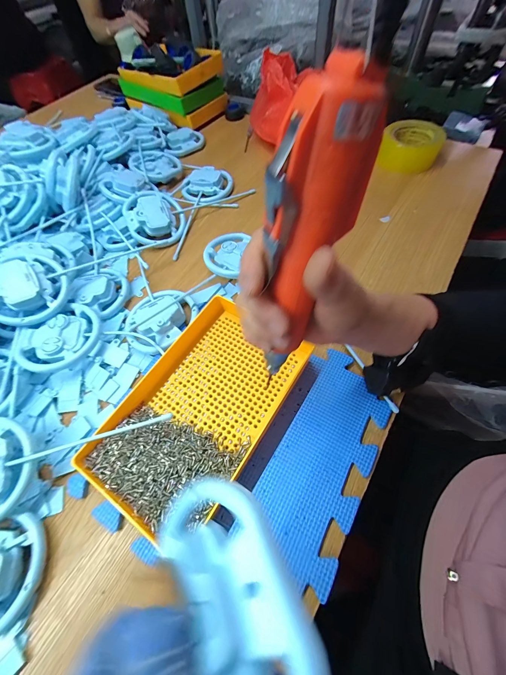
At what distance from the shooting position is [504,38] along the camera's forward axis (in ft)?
2.428

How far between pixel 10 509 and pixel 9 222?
45.6 centimetres

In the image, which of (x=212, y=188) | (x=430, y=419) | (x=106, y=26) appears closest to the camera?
(x=212, y=188)

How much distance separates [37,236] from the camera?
0.464 m

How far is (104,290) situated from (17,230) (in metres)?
0.234

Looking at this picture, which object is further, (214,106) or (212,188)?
(214,106)

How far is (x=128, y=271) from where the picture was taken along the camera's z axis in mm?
460

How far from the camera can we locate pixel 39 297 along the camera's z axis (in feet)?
1.179

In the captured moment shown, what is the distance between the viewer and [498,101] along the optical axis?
0.809 meters

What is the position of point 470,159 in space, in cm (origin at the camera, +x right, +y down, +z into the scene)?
(53.4, -43.7, 65.8)

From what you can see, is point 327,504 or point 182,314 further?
point 182,314

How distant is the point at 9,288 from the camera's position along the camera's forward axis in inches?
13.72

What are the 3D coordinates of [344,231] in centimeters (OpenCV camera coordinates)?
(5.3, -6.1, 15.4)

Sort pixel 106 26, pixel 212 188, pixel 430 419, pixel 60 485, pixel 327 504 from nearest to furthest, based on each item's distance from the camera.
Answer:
1. pixel 327 504
2. pixel 60 485
3. pixel 212 188
4. pixel 430 419
5. pixel 106 26

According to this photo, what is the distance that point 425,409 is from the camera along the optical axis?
2.348 feet

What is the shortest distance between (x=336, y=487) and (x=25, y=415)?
1.223 feet

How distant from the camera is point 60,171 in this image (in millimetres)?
463

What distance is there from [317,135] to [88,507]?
1.244 ft

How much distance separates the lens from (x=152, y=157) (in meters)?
0.597

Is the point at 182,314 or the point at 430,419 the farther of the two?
the point at 430,419

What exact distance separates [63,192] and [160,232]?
0.173 m

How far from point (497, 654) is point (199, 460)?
0.902 feet

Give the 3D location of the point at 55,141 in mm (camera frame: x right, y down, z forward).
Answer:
(-410, -407, 554)
